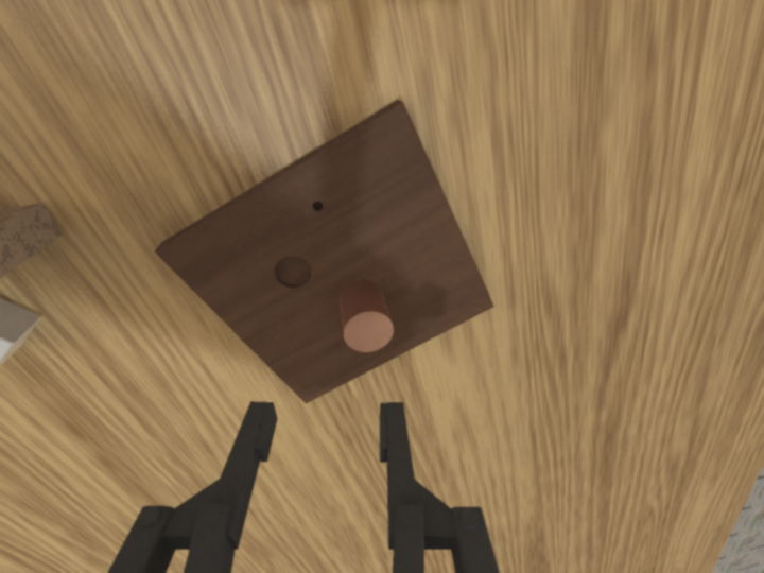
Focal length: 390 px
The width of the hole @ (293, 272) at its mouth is 1.6 cm.
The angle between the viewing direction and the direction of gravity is 32 deg.
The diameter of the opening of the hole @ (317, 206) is 0.4 cm.
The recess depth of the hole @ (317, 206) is 0.5 cm.
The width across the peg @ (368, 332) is 2.0 cm.
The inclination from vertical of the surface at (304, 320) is 90 deg.
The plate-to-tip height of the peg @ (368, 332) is 2.6 cm.
